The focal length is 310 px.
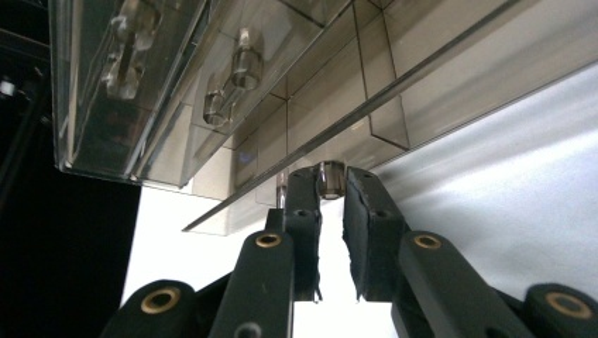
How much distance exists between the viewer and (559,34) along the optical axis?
7.4 centimetres

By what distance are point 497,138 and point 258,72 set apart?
72 mm

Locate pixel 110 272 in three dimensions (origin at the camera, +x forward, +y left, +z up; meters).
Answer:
(1.006, 0.621, -0.343)

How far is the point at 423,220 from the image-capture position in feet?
0.31

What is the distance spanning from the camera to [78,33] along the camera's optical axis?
9.1 cm

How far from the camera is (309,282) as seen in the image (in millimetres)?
73

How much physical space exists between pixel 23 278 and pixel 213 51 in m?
1.16

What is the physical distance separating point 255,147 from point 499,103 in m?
0.15

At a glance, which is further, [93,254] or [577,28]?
[93,254]

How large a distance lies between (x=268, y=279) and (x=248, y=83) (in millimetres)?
68

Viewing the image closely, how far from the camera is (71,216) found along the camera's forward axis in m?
1.01

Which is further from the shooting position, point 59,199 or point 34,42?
point 34,42

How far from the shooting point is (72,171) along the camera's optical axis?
17.1 cm

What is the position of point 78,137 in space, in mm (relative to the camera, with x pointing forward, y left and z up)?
(142, 103, 15)

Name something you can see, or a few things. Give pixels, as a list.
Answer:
- smoked clear drawer box [212,90]

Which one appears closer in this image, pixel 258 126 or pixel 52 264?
pixel 258 126

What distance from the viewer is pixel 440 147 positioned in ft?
0.31

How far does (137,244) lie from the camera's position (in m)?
0.57
